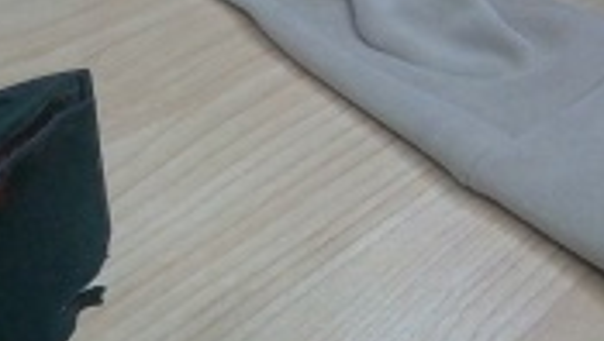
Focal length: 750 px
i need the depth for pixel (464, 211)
18.7 cm
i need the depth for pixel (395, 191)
19.5 cm
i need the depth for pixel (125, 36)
26.8 cm
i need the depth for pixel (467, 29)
24.1 cm
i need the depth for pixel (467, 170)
19.6 cm
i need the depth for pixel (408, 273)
17.3 cm
